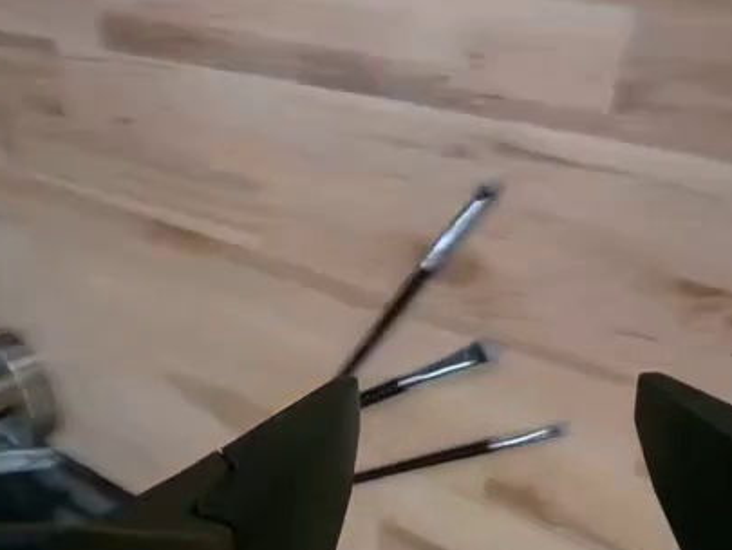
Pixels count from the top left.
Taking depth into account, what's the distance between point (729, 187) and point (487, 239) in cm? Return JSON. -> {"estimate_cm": 10}
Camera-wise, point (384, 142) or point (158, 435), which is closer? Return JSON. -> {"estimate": "point (384, 142)"}
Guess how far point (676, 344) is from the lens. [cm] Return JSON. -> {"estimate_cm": 22}
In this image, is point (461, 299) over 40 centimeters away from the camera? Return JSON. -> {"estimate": false}
